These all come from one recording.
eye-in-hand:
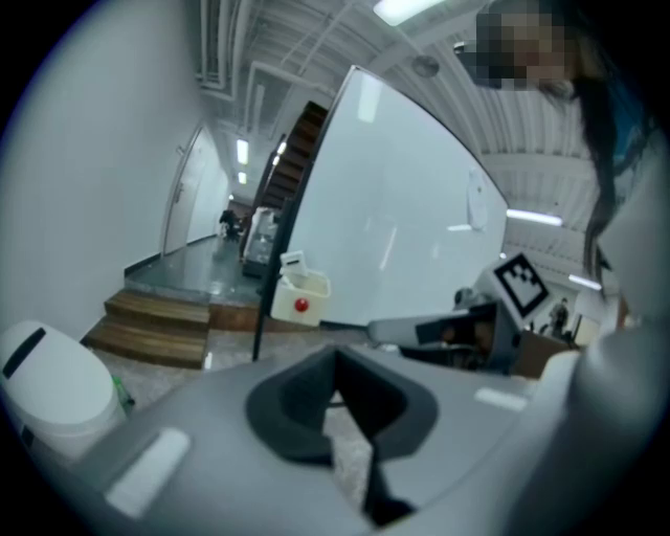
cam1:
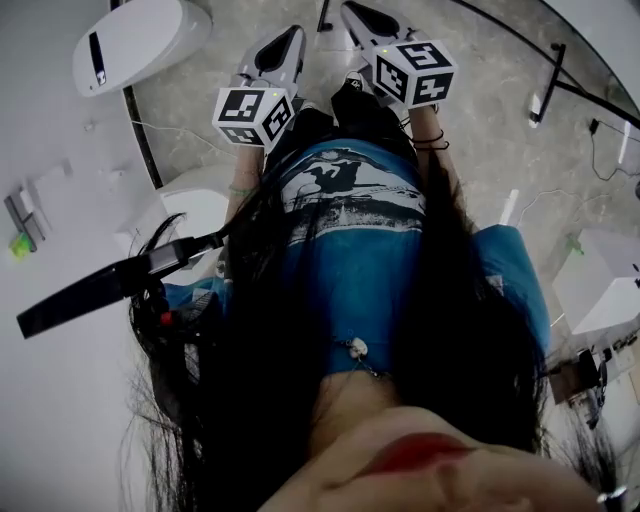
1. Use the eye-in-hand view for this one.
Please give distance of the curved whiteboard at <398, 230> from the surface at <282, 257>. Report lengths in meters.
0.368 m.
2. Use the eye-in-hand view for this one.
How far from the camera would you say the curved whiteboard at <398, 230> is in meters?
0.489 m.
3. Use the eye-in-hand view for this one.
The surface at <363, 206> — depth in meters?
0.441 m.
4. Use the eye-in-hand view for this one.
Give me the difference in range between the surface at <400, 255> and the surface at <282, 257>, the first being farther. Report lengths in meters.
0.145 m.
